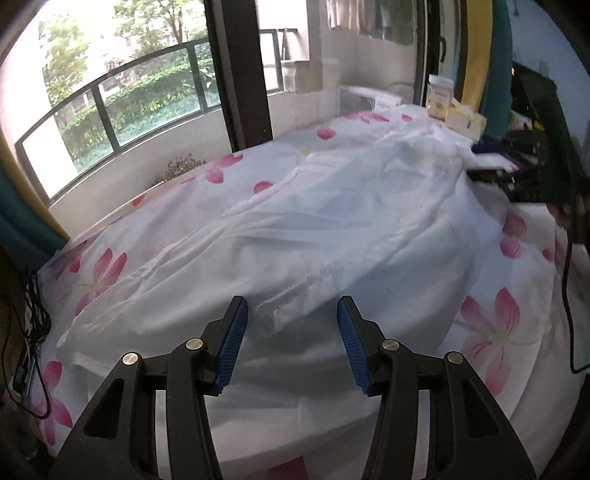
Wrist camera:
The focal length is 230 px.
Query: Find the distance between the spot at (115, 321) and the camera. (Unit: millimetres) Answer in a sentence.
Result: Looking through the camera, the spot at (115, 321) is about 140 mm away.
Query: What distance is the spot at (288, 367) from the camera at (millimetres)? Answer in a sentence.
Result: The estimated depth of the spot at (288, 367) from the camera is 117 mm.
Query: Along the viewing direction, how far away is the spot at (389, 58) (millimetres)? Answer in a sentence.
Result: The z-distance from the camera to the spot at (389, 58) is 1359 mm.
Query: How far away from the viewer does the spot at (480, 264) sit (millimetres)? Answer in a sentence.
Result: The distance between the lens and the spot at (480, 264) is 163 mm.
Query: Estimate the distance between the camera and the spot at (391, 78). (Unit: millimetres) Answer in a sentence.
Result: The camera's distance to the spot at (391, 78) comes out to 1495 mm.
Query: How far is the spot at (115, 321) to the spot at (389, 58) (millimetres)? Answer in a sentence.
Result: Going straight from the spot at (115, 321) to the spot at (389, 58) covers 2276 mm.
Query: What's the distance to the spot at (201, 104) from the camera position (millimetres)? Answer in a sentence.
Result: The z-distance from the camera to the spot at (201, 104) is 1419 mm.
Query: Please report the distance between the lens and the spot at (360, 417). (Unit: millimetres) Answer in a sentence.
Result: The range from the camera to the spot at (360, 417) is 98 mm.
